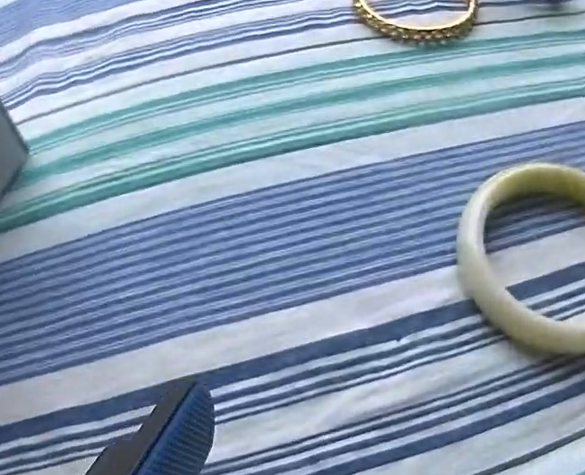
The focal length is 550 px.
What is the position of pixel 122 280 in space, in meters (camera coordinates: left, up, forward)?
(0.064, -0.016, 0.201)

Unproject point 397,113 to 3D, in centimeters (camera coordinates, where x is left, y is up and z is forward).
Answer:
(-4.4, 5.4, 23.4)

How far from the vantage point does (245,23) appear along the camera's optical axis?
273 mm

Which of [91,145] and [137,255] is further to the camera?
[91,145]

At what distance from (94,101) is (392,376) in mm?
186

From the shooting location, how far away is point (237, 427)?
171 mm

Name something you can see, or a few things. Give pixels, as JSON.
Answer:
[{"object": "gold bangle", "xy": [417, 5]}, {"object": "pale green jade bangle", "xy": [554, 263]}]

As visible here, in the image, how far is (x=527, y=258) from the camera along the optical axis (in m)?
0.193

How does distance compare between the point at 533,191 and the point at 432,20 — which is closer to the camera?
the point at 533,191

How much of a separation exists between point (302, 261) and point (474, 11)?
16.9 centimetres

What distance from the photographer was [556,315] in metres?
0.181

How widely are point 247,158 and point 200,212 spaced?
1.22 inches

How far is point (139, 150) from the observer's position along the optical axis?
0.764ft

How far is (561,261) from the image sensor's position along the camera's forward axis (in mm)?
190

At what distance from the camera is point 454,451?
16.0 cm

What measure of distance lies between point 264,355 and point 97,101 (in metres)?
0.150

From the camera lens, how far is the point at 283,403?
17.4 cm

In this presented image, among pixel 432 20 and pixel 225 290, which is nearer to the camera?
pixel 225 290
